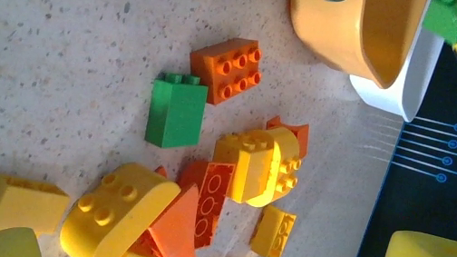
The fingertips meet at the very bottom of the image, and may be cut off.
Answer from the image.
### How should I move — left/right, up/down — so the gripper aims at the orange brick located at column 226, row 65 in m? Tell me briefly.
Jog 0.008 m right and 0.002 m up.

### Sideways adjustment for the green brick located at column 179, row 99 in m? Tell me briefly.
0.019 m left, approximately.

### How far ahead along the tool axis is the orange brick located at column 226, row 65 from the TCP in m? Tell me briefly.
0.143 m forward.

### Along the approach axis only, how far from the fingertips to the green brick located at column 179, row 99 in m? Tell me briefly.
Close to 0.119 m.

